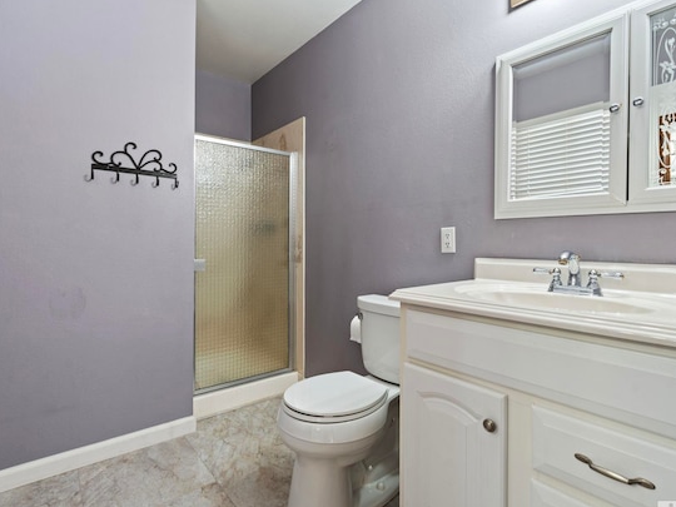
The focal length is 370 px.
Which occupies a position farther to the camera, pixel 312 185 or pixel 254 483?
pixel 312 185

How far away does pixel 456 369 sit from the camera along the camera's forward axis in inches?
38.1

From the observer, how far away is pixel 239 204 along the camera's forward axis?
2.24 meters

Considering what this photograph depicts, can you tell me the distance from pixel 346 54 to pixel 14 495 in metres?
2.54

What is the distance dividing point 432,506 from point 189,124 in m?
1.91

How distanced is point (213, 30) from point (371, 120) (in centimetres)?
122

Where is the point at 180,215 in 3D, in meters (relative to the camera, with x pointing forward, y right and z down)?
(1.85, -0.80, -0.19)

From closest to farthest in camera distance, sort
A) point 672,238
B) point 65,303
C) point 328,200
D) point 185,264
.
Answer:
1. point 672,238
2. point 65,303
3. point 185,264
4. point 328,200

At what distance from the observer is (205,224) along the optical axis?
82.8 inches

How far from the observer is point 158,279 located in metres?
1.79

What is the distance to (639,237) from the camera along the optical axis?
1.11 m

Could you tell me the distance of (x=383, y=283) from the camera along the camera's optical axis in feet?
6.24

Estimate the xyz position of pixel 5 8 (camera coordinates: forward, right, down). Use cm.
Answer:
(143, -130, -96)

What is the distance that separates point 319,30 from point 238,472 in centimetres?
243

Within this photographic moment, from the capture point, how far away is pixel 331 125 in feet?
7.27

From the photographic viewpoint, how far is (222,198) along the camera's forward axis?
217 cm

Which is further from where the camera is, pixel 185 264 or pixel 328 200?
pixel 328 200

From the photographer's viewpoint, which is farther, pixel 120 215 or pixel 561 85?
pixel 120 215

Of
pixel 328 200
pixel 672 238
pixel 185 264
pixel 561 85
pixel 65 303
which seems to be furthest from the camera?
pixel 328 200

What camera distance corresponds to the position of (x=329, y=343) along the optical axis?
2256 mm

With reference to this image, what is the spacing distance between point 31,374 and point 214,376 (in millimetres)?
887

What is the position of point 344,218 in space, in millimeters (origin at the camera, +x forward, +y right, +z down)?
(2140, 39, -204)

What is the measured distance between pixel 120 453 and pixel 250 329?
902 millimetres
